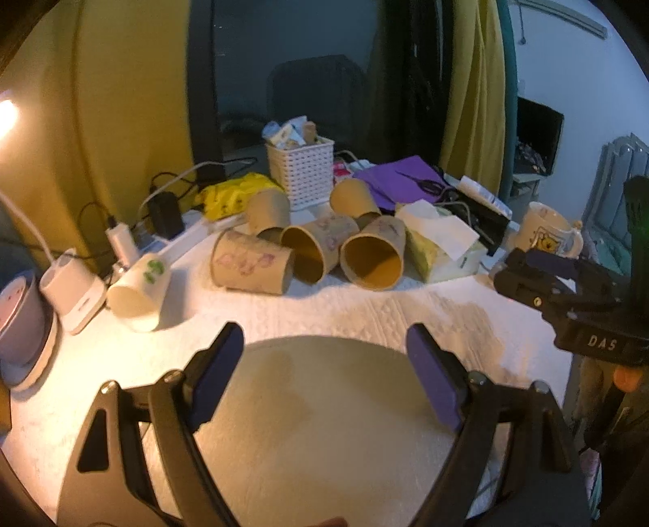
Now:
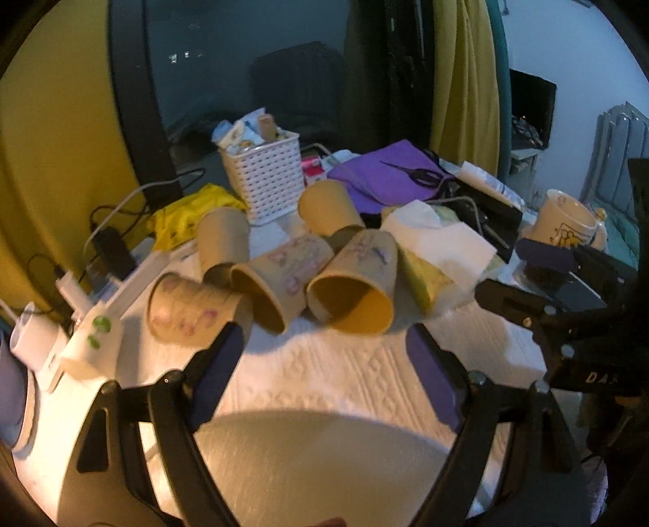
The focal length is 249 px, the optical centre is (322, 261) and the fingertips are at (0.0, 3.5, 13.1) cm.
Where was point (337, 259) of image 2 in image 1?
[364, 229]
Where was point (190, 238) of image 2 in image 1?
[237, 212]
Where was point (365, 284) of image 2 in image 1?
[386, 244]
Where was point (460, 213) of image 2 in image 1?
[455, 213]
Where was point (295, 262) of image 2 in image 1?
[333, 229]
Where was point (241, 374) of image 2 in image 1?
[282, 312]
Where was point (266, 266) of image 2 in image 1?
[313, 228]
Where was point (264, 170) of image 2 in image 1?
[304, 166]
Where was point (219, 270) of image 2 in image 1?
[269, 232]
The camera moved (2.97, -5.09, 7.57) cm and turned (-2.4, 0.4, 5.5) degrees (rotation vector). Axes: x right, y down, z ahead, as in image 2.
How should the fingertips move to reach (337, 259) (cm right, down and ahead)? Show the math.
Match in image 1: (364, 229)
Lens distortion: small
With the camera's turn undone = (364, 229) rotated by (2.4, -0.4, -5.5) degrees = (359, 215)
Shift in y = 215 - 259 = -44 px
Pixels from centre = 215 - 261 = -46 px
Depth = (focal length · move down - pixels from centre · move ahead) / shift = (249 · (-5.09) - (-46) · 7.57) / (-44) = (-1267.41 - (-348.22)) / (-44) = -919.19 / (-44) = 20.9 cm
Right of the camera = (x - centre x) · depth / focal length = (337 - 322) · 20.9 / 249 = 1.3 cm
Down from the camera = (y - centre y) · depth / focal length = (259 - 261) · 20.9 / 249 = -0.2 cm
Offset = (right, down, depth) - fingertips = (1.3, -0.2, 20.9) - (0.0, 3.5, 13.1) = (1.3, -3.7, 7.8) cm
Between the fingers? no
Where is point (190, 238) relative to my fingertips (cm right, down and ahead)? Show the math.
Match in image 1: (237, 212)
Lens distortion: too large to triangulate
Depth ≈ 30.6 cm
Right of the camera ≈ -18.1 cm
Down from the camera ≈ -3.1 cm
Offset = (right, down, depth) - fingertips = (-18.1, -3.1, 30.6) - (0.0, 3.5, 13.1) = (-18.1, -6.6, 17.5) cm
Between the fingers? no
